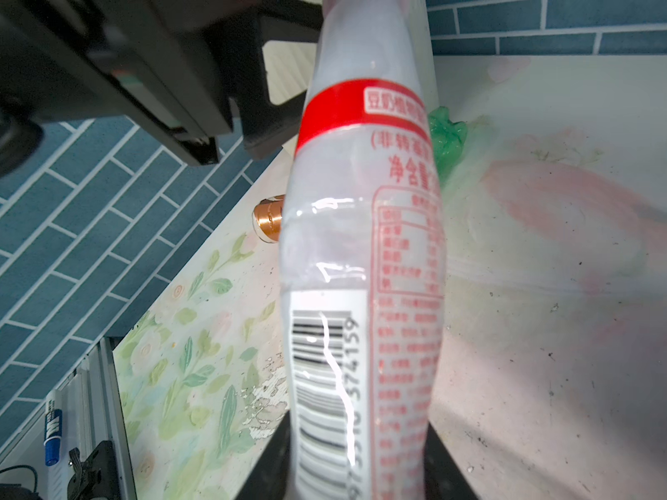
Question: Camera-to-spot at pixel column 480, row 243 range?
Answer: About 27.7 centimeters.

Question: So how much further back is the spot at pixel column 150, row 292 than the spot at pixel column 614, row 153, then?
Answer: About 31.3 centimeters.

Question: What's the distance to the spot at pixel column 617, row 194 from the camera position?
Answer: About 23.7 centimeters.

